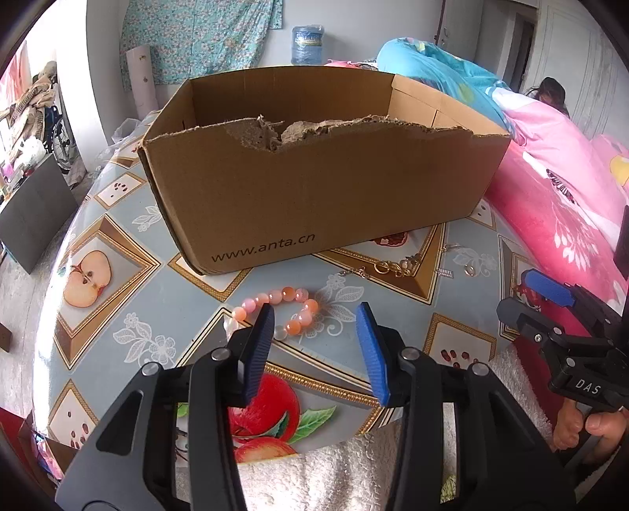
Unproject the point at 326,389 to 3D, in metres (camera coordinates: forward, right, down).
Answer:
(0.129, 0.006, 0.085)

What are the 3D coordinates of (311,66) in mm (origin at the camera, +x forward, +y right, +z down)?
(254, -6, -245)

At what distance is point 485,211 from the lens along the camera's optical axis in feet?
0.845

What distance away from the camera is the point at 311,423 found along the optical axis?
0.114 meters

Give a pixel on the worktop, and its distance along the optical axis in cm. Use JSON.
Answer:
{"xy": [166, 314], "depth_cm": 14.9}

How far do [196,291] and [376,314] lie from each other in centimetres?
13.4

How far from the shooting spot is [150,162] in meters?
0.091

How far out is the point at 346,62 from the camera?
73.2 centimetres

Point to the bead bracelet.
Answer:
(284, 311)

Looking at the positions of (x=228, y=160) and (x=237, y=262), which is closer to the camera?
(x=228, y=160)

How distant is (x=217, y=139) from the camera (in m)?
0.096

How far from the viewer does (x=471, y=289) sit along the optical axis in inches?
7.19

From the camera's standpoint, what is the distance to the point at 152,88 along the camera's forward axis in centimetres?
122.4

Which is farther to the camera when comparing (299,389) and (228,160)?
(299,389)

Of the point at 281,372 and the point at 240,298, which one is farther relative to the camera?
the point at 240,298

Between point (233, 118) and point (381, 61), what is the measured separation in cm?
47.0

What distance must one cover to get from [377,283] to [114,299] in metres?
0.221

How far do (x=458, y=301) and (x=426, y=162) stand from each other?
0.115 metres

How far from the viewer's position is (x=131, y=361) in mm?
120
